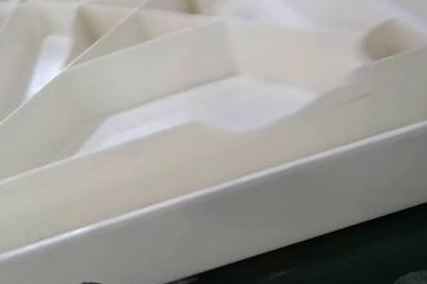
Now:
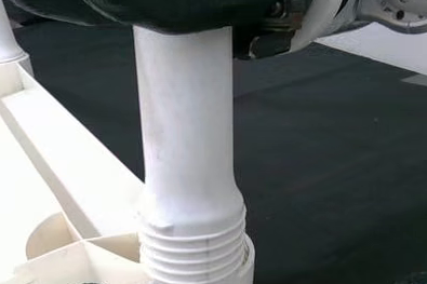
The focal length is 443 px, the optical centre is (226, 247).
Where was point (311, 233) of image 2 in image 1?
out of view
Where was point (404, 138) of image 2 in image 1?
out of view
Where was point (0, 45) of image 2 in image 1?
out of view
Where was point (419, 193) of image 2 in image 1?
out of view
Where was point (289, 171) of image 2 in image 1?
out of view
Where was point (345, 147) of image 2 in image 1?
out of view
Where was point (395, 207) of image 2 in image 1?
out of view
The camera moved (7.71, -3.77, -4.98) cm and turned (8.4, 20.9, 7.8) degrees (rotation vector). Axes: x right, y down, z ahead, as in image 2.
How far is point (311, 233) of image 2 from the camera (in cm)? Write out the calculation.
Match in image 1: out of view, so can't triangulate
Estimated depth ≈ 33.3 cm
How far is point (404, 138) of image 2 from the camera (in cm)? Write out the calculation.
Match in image 1: out of view, so can't triangulate
Estimated depth ≈ 45.0 cm
